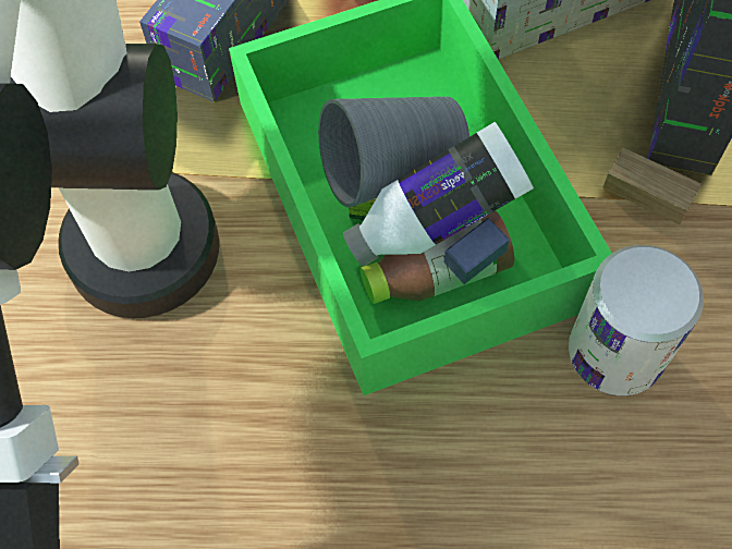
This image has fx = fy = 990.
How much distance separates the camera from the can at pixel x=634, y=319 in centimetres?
~66.1cm

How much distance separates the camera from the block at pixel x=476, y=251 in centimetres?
~72.3cm

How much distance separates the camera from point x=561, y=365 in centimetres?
~76.5cm

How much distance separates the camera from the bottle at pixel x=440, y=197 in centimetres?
~70.2cm

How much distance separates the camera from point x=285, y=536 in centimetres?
~70.8cm

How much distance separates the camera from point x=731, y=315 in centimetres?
~78.2cm

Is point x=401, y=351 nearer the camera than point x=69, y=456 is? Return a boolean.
False

